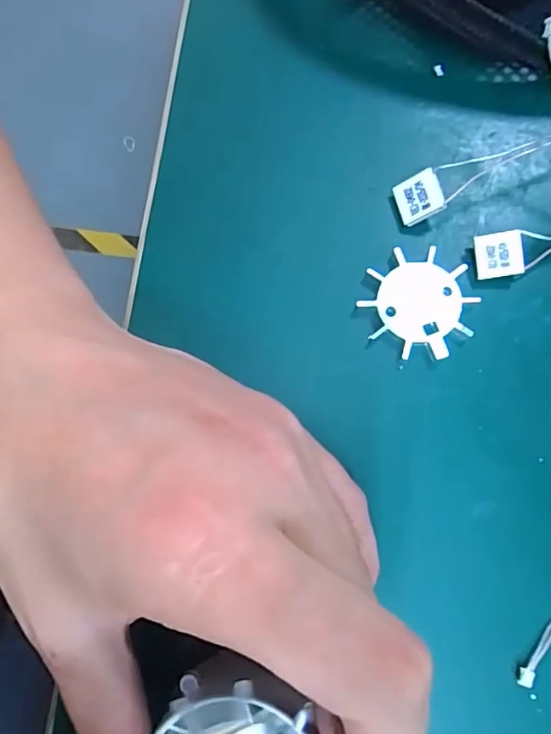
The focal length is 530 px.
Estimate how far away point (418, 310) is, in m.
0.185
